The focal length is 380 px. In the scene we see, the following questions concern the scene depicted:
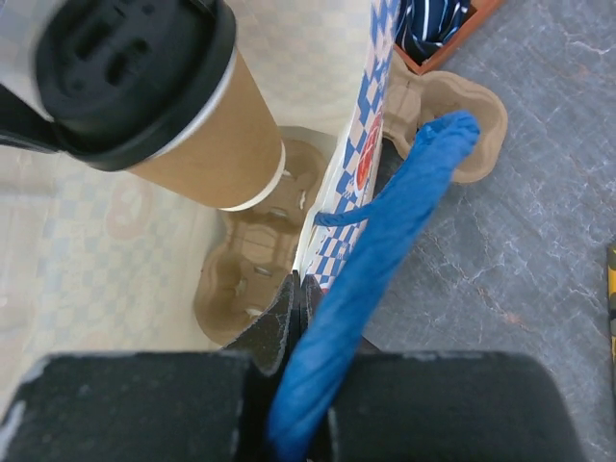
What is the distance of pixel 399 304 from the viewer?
1.399ft

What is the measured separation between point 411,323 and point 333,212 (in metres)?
0.32

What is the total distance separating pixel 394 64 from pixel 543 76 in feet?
0.60

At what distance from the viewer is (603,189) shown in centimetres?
41.2

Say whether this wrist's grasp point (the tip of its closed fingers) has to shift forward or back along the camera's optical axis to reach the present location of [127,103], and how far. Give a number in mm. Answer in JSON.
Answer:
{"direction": "back", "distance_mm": 29}

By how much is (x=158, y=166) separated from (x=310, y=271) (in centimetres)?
6.9

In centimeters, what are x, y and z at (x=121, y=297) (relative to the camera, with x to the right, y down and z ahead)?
(-14.2, 5.1, 28.8)

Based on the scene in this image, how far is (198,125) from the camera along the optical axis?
0.423 ft

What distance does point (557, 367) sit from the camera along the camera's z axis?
416 mm

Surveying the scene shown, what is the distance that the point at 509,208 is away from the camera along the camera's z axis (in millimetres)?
419

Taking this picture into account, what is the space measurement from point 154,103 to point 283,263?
0.27 meters

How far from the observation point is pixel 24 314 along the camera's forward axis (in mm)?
211

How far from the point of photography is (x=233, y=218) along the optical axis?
15.20 inches

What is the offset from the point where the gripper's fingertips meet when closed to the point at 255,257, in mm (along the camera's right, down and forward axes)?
(-50, 6, 238)

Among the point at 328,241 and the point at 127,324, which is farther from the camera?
the point at 127,324

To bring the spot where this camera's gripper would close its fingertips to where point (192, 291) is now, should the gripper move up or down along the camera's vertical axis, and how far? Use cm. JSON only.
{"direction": "down", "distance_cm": 3.8}

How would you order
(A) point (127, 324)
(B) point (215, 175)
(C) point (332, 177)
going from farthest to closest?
1. (A) point (127, 324)
2. (B) point (215, 175)
3. (C) point (332, 177)

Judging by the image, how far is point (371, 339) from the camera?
430mm

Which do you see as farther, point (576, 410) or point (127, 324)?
point (576, 410)

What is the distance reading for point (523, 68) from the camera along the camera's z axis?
1.370 feet

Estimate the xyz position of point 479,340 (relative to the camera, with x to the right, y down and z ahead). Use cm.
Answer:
(19.5, 12.2, 42.1)

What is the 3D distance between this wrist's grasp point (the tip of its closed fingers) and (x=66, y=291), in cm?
17.7

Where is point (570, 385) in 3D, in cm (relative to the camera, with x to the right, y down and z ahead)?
(29.4, 17.1, 41.5)

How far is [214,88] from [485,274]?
0.39 metres

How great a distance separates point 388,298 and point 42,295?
326mm

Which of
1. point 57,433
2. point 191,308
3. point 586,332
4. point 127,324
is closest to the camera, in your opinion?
point 57,433

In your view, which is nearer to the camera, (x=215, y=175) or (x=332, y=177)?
(x=332, y=177)
